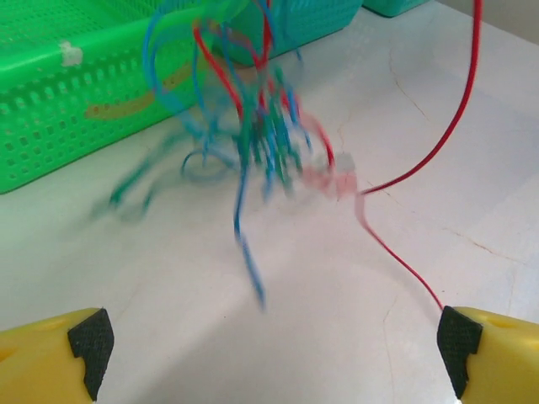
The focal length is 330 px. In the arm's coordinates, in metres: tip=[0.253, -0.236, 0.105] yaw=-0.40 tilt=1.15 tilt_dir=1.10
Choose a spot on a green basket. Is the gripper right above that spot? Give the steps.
Green basket: pixel (66, 108)
Where the gripper would land: (248, 390)
Gap right in the image ≈ -0.114 m
Gap up in the image ≈ 0.129 m
Image right, in the arm's axes = (cos(yaw), sin(yaw)) = (cos(-0.40), sin(-0.40)) = (0.921, -0.389)
Image up, in the arm's axes = (-sin(yaw), cos(yaw)) = (0.389, 0.921)
Move = gap right * image right + gap up * image up = -0.114 * (0.921, -0.389) + 0.129 * (0.389, 0.921) = (-0.055, 0.163) m
Target = tip + move = (0.253, -0.236) + (-0.055, 0.163) = (0.198, -0.073) m
Distance to move = sqrt((-0.055)^2 + 0.163^2) = 0.172 m
Lined up (within 0.02 m)? 0.172 >= 0.02, so no
